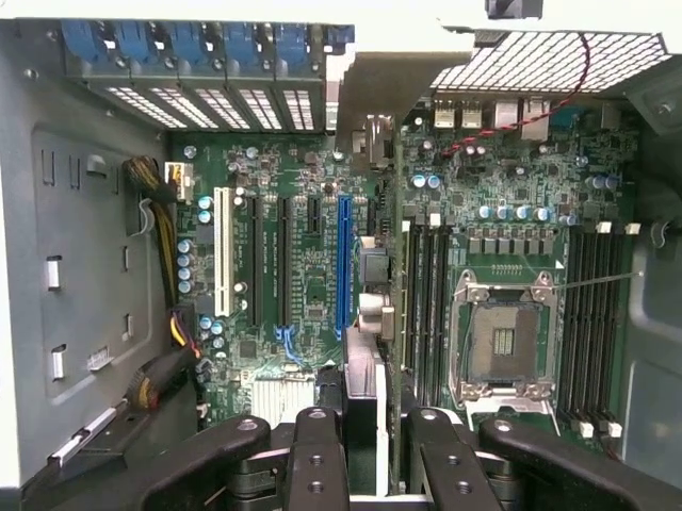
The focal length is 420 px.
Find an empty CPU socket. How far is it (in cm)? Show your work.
Pixel: (503, 342)
Edges: (501, 383), (506, 303)
Apparent span = sqrt((506 - 501)^2 + (383 - 303)^2) = 80 px
Actual span: about 5.8 cm
Distance = focal length * actual span / apparent span = 420 * 5.8 / 80 = 30.4 cm
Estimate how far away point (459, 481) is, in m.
0.077
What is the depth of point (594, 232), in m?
0.276
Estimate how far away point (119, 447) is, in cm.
18.9
